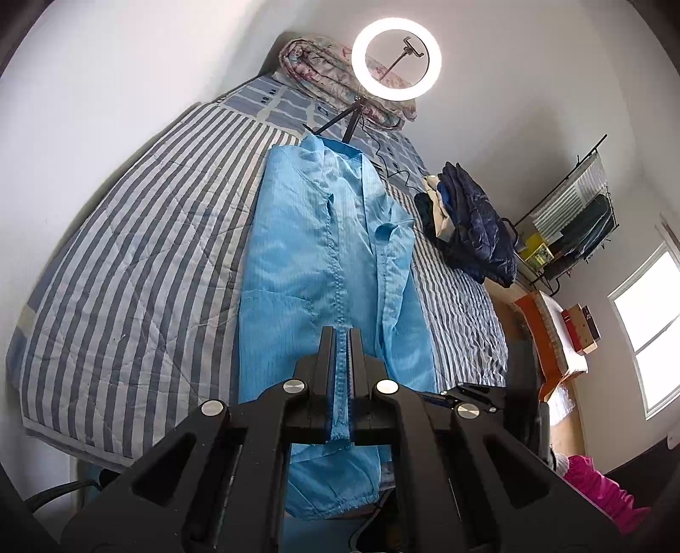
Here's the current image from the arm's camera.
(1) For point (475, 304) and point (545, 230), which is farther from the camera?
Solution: Point (545, 230)
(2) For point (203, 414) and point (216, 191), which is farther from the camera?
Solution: Point (216, 191)
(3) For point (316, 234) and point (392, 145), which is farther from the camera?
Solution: Point (392, 145)
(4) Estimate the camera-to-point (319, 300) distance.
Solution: About 357 millimetres
